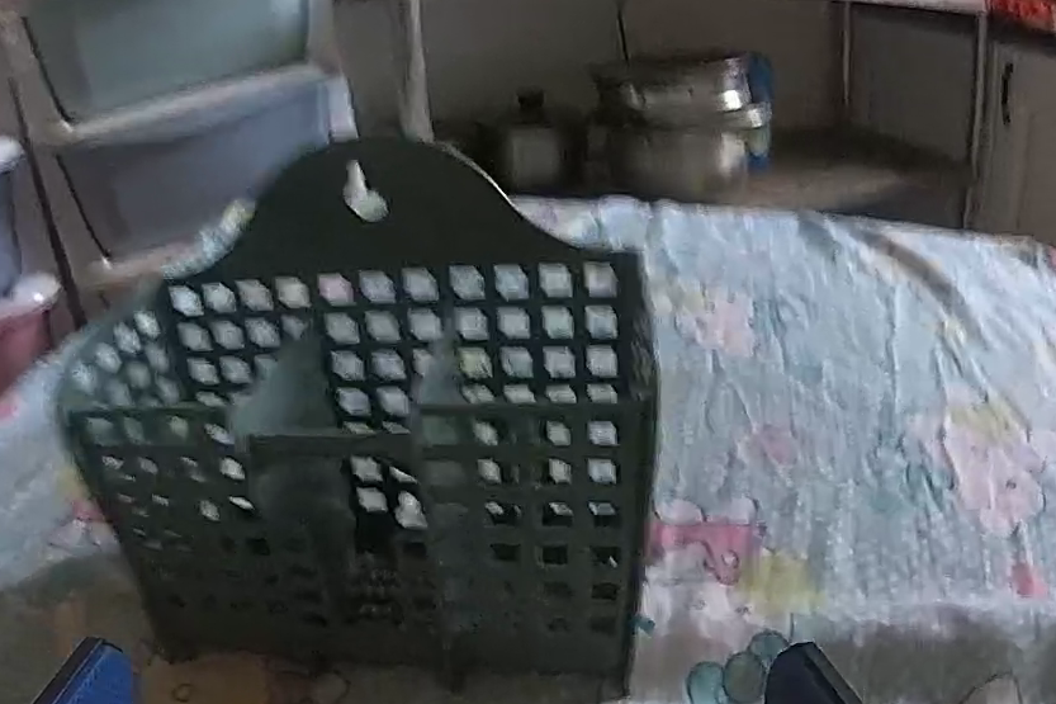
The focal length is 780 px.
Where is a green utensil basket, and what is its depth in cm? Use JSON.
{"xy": [482, 434], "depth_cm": 19.7}
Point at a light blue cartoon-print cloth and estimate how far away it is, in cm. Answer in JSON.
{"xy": [918, 463], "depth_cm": 31.1}
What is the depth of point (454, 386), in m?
0.238
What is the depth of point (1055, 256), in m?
0.491
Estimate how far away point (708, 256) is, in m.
0.518
